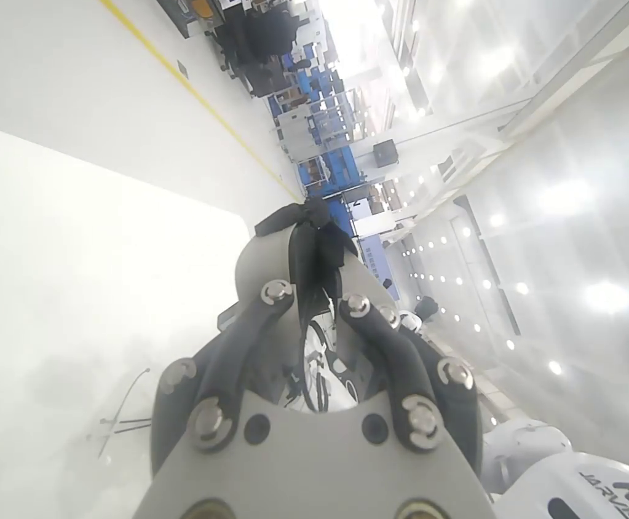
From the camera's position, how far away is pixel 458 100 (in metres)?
4.907

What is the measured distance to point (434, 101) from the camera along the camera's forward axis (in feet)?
17.835

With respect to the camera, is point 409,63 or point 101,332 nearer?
point 101,332

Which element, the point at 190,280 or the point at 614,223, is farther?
the point at 614,223

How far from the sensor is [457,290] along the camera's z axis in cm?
687.7

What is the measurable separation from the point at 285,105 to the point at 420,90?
293.4 centimetres

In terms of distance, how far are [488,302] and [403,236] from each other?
2434 mm

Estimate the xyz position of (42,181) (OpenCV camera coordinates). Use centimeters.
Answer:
(-33.7, -9.9, 34.4)

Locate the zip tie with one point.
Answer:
[122, 409]

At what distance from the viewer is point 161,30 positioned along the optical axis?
2.005 m

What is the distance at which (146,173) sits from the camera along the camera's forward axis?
1501mm

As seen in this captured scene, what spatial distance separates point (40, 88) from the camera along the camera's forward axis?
3.410ft

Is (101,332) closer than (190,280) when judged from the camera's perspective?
Yes

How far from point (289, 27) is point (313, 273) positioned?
4.072 meters

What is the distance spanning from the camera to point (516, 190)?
478.9cm

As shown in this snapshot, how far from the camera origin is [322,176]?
18.320ft

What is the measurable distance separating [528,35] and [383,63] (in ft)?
8.721

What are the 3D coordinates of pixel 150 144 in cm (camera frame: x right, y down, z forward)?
(-95.9, -68.3, 158.7)
